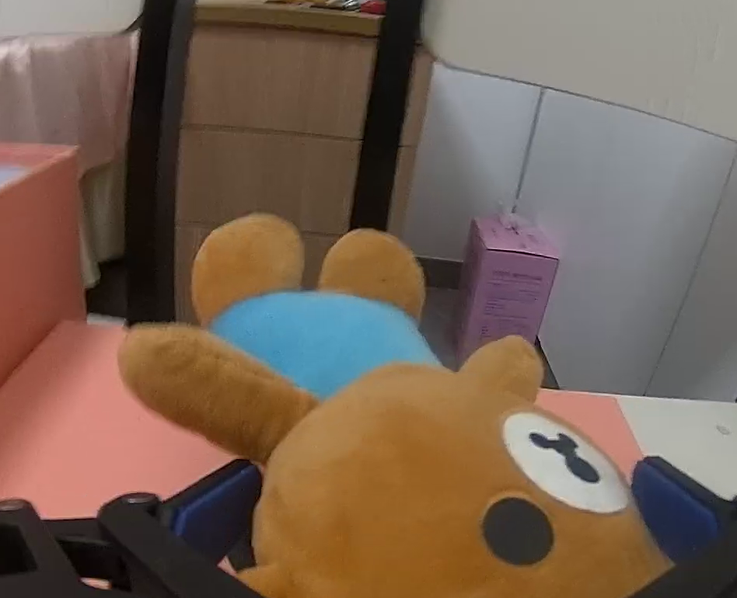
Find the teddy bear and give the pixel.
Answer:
[397, 447]

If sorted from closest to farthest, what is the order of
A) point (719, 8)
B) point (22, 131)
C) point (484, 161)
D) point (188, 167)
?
point (719, 8)
point (22, 131)
point (188, 167)
point (484, 161)

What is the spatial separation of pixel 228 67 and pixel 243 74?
0.022 metres

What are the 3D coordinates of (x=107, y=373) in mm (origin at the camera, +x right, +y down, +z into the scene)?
(-119, 32, 243)

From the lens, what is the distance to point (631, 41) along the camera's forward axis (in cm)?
27.3

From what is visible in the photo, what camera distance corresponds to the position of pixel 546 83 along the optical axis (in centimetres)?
28.3

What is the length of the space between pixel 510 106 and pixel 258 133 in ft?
2.069

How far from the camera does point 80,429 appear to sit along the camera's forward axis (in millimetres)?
208

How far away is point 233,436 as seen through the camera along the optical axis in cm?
12.3

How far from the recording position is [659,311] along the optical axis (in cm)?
60.8

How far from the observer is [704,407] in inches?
13.46

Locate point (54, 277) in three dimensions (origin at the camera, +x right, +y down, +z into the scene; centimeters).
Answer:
(-16.5, -1.3, 27.2)

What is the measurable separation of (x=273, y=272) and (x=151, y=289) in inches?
6.50

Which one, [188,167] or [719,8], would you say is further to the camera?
[188,167]

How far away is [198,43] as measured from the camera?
2.247ft

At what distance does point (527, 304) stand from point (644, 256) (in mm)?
336

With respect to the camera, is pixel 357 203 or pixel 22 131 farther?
pixel 22 131

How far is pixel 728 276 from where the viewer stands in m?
0.481
